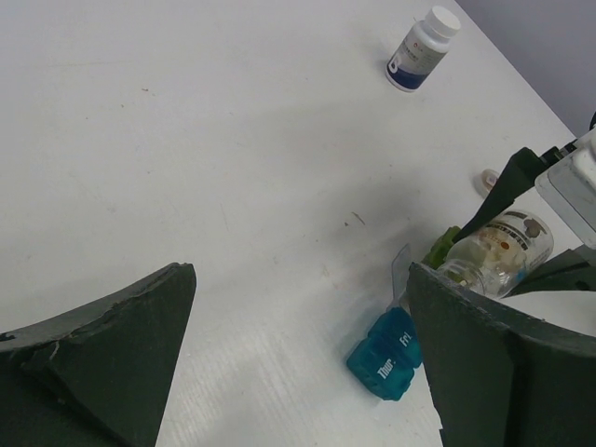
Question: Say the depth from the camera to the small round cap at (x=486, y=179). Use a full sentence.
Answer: The distance from the camera to the small round cap at (x=486, y=179) is 41 centimeters.

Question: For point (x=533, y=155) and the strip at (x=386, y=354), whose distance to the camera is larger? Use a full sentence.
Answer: Between point (x=533, y=155) and the strip at (x=386, y=354), the greater distance from the camera belongs to the strip at (x=386, y=354).

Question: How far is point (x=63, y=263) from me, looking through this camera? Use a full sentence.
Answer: The distance from the camera to point (x=63, y=263) comes out to 22 centimeters.

